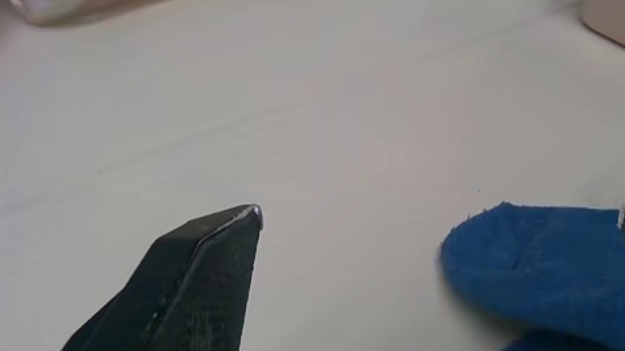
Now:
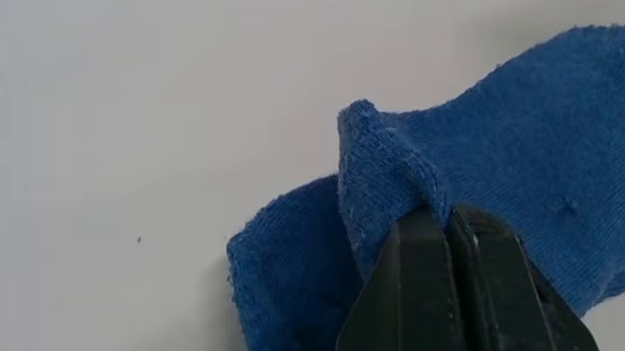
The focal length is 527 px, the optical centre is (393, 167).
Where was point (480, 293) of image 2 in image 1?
on the gripper
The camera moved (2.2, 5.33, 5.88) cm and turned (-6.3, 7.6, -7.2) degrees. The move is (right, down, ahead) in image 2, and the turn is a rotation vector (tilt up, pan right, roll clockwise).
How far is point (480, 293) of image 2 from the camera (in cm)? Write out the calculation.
Match in image 1: it moves with the camera, so can't triangulate
Depth ≈ 6.7 cm
